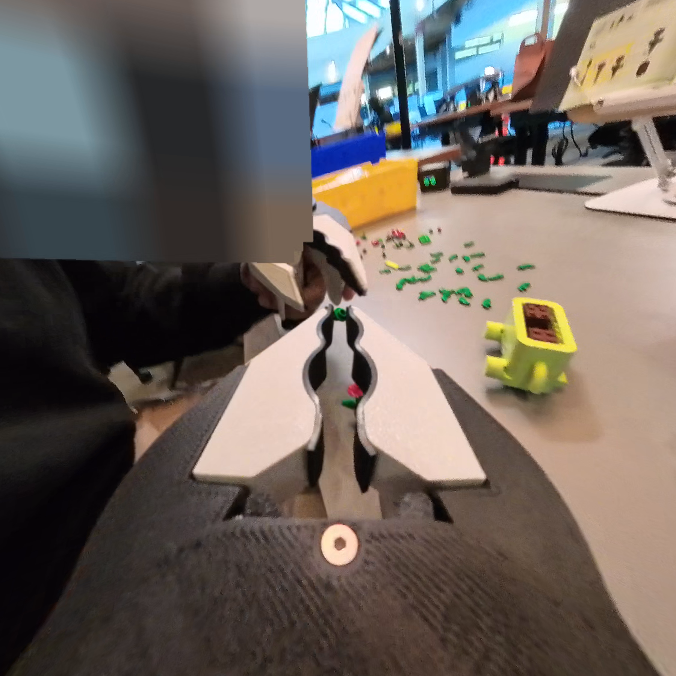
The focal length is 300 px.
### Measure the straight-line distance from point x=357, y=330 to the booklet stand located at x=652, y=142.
A straight line from point x=357, y=330 to the booklet stand located at x=652, y=142 would be 60.6 cm long.

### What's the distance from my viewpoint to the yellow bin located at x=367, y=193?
The range from the camera to the yellow bin located at x=367, y=193 is 68.1 cm.

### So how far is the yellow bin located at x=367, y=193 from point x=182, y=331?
The straight-line distance between the yellow bin located at x=367, y=193 and point x=182, y=331 is 51.8 cm.

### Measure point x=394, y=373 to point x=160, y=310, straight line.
The distance of point x=394, y=373 from point x=160, y=310 is about 34.2 cm.

